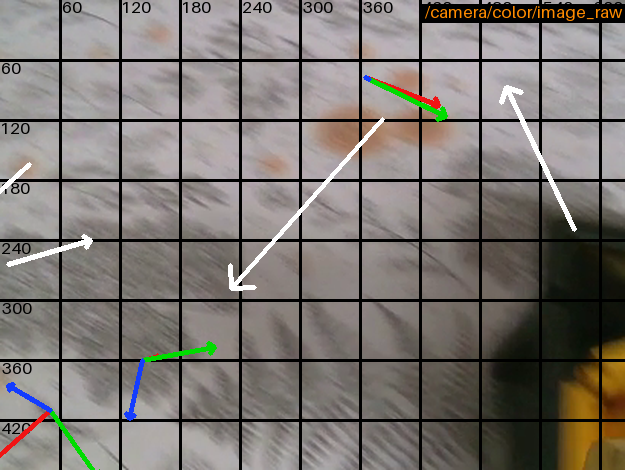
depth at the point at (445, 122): 35.9 cm
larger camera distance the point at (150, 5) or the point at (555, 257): The point at (150, 5)
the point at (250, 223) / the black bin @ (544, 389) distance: 17.6 cm
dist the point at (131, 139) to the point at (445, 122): 18.7 cm
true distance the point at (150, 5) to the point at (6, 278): 22.6 cm
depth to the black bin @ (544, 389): 19.1 cm
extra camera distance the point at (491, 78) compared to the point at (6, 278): 7.9 cm
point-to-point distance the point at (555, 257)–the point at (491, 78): 19.4 cm
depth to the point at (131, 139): 35.2 cm
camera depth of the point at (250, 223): 32.0 cm
